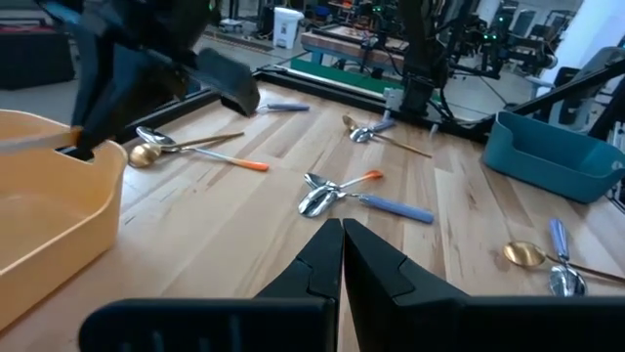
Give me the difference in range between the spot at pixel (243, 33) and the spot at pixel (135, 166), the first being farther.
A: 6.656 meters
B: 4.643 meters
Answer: B
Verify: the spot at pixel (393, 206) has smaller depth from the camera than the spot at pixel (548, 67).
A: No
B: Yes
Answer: B
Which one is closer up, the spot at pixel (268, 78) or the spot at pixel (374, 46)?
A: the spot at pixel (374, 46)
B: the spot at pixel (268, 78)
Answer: B
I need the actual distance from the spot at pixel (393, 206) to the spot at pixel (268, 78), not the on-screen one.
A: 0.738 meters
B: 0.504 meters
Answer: B
